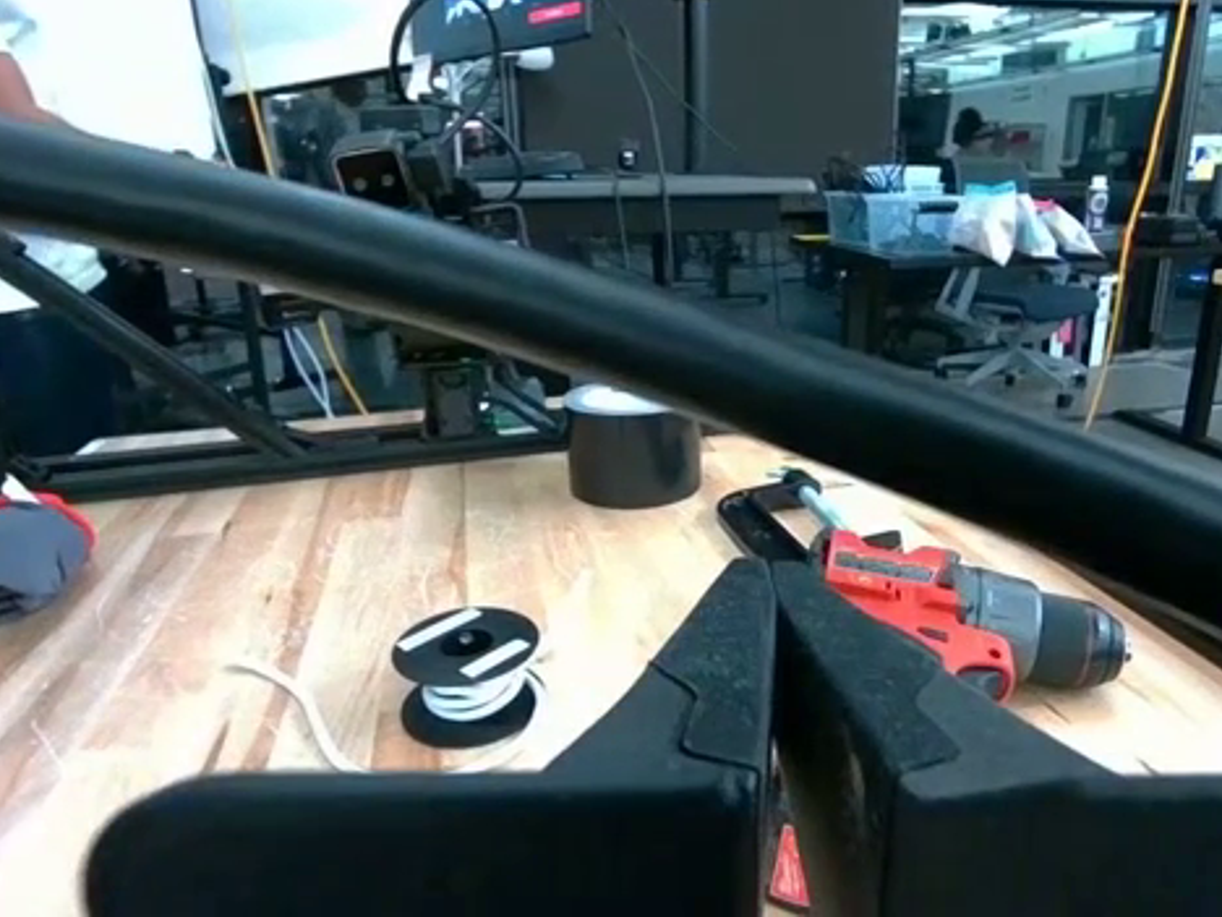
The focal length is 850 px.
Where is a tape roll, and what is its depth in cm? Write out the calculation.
Pixel: (635, 445)
Edge pixels: (570, 446), (698, 446)
Apparent size = 698 - 570 = 128 px
Real size: about 9.7 cm
Depth = focal length * real size / apparent size = 850 * 9.7 / 128 = 64.4 cm
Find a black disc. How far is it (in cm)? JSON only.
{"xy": [450, 735], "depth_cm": 38.0}
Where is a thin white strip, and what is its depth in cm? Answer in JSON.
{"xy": [460, 617], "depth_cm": 41.2}
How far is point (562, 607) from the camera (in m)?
0.494
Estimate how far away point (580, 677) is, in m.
0.424
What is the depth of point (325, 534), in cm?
60.1
